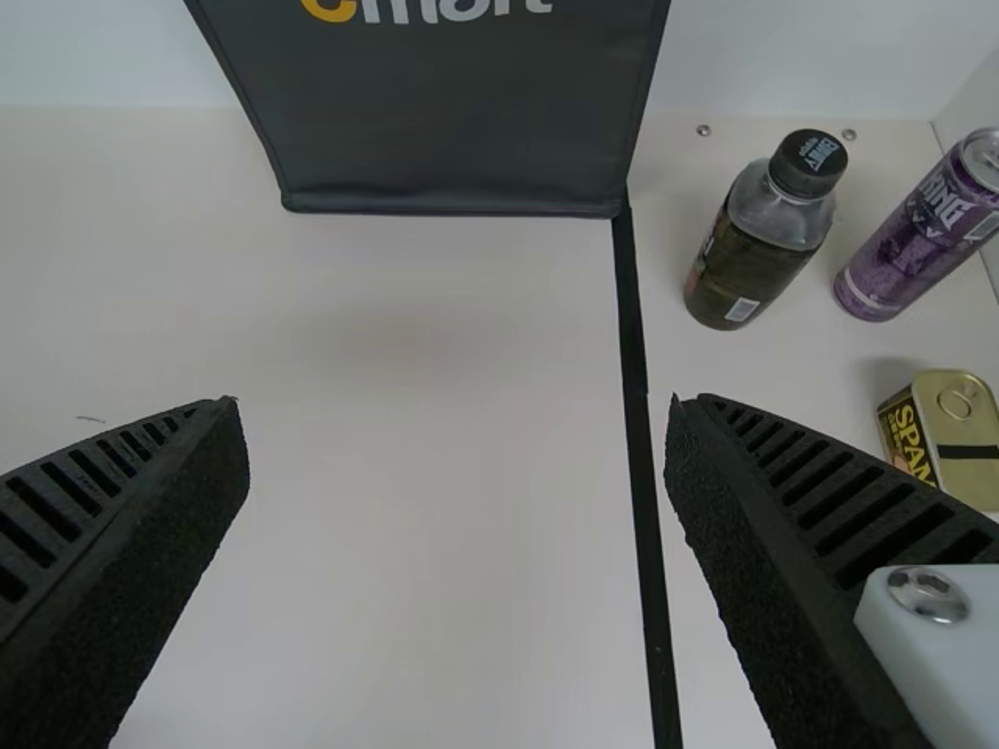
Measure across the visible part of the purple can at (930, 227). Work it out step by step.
True size ≈ 5.7 cm
Opposite edges: (904, 201), (964, 261)
Size in the image = sqrt((964 - 904)^2 + (261 - 201)^2) = 85 px
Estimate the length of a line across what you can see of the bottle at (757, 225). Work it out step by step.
True size ≈ 6.5 cm
Opposite edges: (721, 207), (813, 253)
Size in the image = sqrt((813 - 721)^2 + (253 - 207)^2) = 103 px
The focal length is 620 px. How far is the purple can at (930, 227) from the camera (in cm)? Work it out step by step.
Distance = focal length * true size / size in the image = 620 * 5.7 / 85 = 41.6 cm
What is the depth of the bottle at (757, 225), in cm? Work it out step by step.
Distance = focal length * true size / size in the image = 620 * 6.5 / 103 = 39.1 cm
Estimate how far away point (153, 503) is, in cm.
8.1
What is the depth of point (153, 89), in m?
0.576
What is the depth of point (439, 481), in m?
0.442
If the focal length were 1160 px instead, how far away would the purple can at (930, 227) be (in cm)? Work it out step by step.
Distance = focal length * true size / size in the image = 1160 * 5.7 / 85 = 77.8 cm
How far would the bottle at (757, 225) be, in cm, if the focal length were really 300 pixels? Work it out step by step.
Distance = focal length * true size / size in the image = 300 * 6.5 / 103 = 18.9 cm
